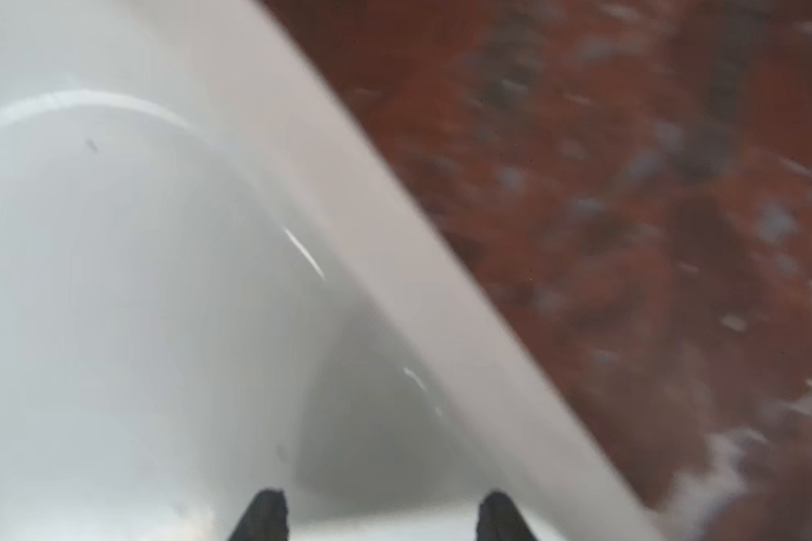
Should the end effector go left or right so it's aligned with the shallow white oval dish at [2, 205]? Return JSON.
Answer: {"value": "left"}
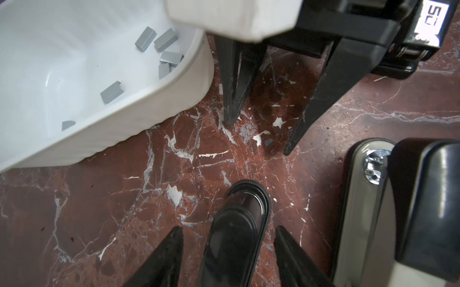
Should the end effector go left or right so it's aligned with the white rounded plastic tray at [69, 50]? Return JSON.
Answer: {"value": "left"}
